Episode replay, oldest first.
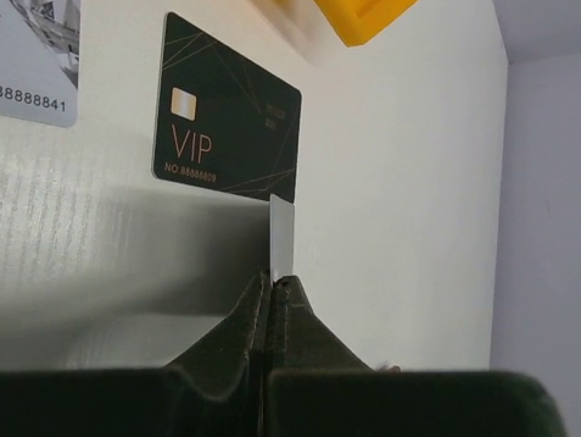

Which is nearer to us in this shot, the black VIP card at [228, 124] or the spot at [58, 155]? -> The spot at [58, 155].
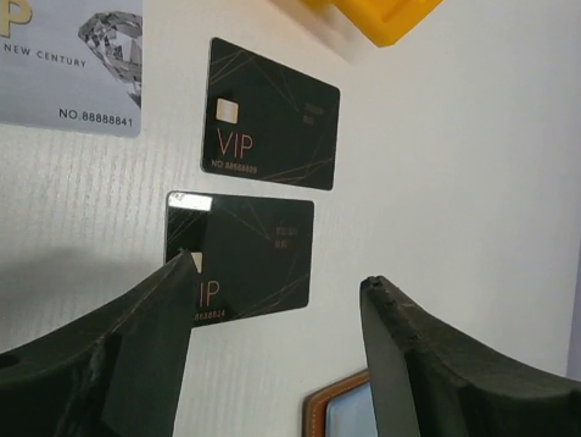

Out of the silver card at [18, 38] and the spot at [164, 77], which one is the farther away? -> The spot at [164, 77].
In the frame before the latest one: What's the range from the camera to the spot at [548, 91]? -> 800 millimeters.
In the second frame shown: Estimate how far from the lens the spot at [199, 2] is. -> 183 millimeters.
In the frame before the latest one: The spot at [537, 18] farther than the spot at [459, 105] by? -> 195 millimeters.
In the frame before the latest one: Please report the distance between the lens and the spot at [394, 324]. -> 344 millimeters.
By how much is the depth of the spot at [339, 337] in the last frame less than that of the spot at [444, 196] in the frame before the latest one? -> 194 millimeters.
